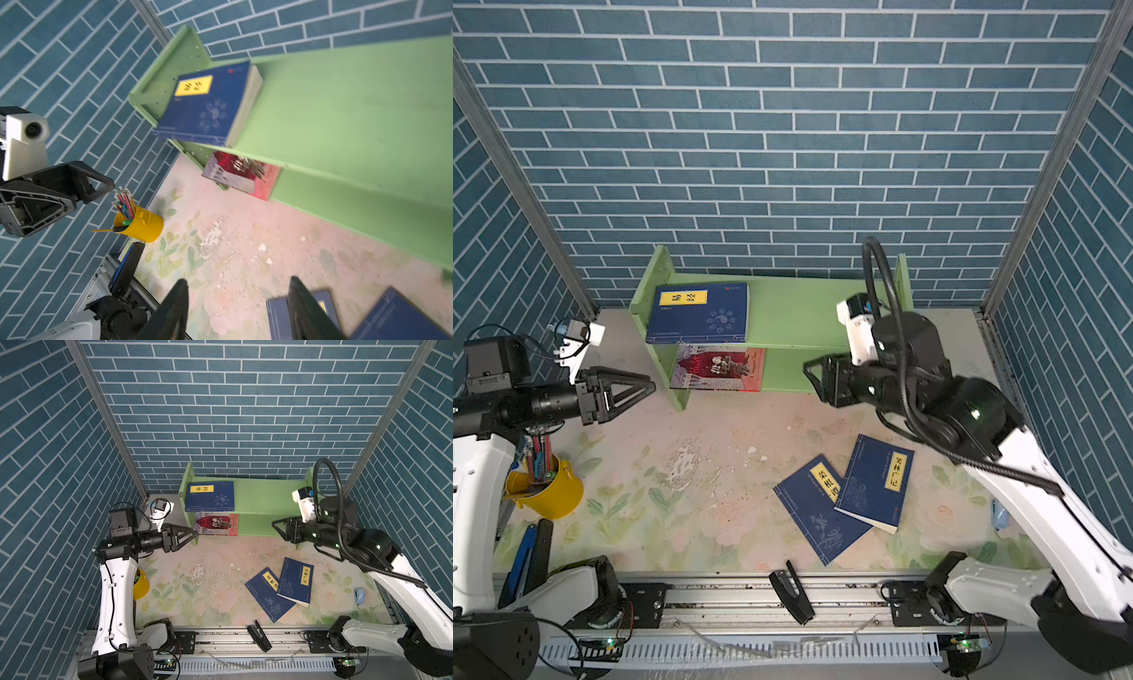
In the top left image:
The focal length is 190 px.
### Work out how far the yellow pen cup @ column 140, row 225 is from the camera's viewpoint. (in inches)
23.3 in

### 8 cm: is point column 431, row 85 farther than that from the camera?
yep

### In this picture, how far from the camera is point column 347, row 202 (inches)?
12.3 in

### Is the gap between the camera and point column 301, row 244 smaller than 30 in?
yep

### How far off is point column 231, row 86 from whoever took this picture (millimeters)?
306 mm

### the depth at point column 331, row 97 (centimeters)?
24.3 cm

